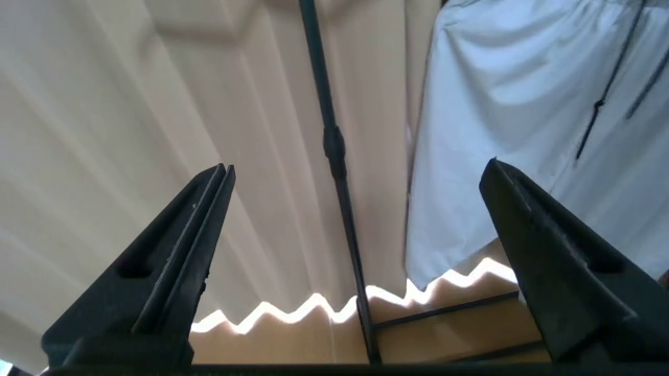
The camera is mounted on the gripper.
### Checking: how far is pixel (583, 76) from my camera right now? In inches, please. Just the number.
22.2

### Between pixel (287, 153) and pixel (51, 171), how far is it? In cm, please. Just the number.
51.7

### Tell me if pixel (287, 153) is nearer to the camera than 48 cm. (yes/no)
no

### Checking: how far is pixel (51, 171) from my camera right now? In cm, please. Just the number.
75.6

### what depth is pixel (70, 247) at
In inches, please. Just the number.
37.0

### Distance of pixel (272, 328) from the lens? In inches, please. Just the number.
50.2

